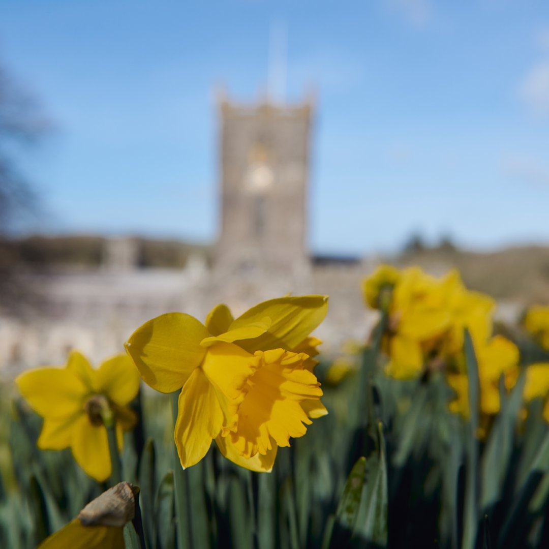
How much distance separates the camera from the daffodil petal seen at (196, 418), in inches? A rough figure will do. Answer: 15 in
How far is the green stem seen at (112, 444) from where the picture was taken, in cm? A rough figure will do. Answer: 42 cm
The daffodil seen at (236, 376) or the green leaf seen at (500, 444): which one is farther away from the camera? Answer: the green leaf
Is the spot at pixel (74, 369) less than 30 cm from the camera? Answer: no
